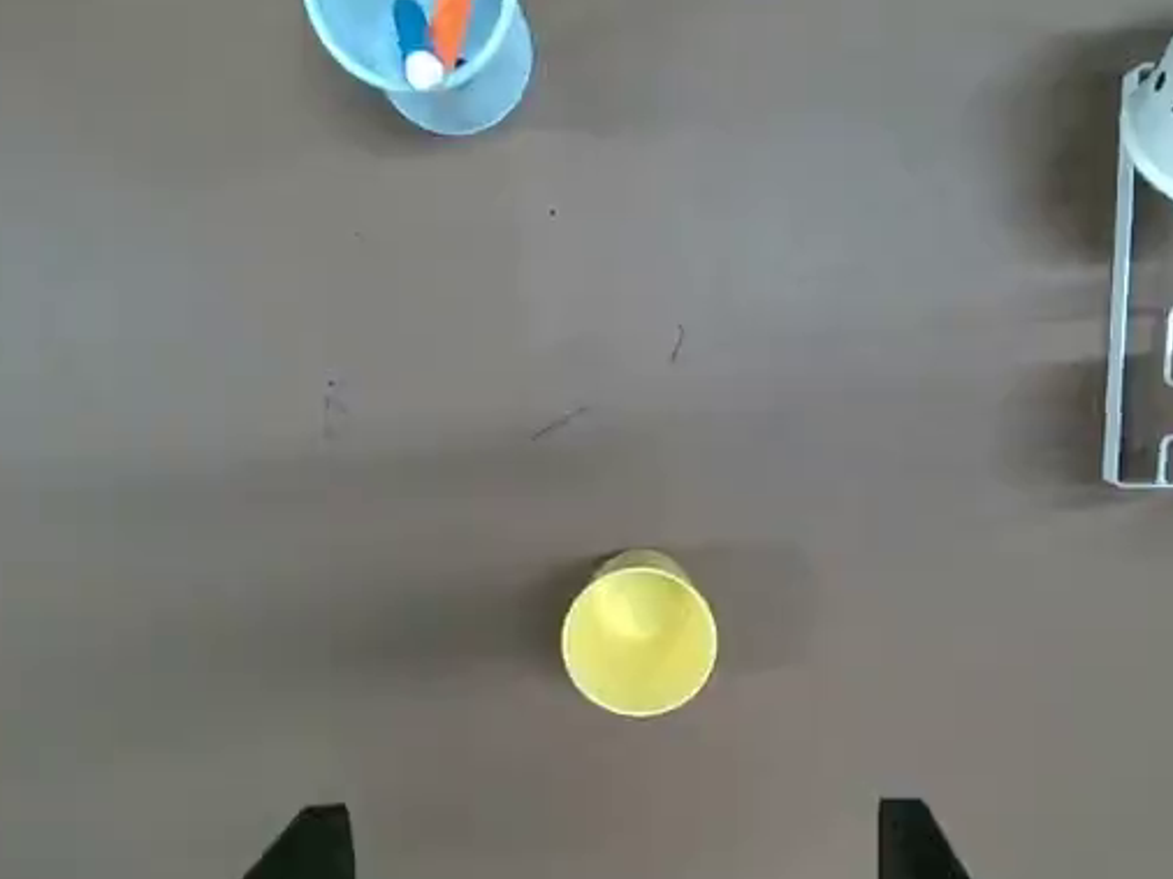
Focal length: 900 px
Determine the physical width of the yellow IKEA cup at (640, 627). In centimetres, please. A rough figure will do.
Answer:
8 centimeters.
Estimate depth: the yellow IKEA cup at (640, 627). In centimetres, please. A rough figure will do.
Answer:
47 centimeters.
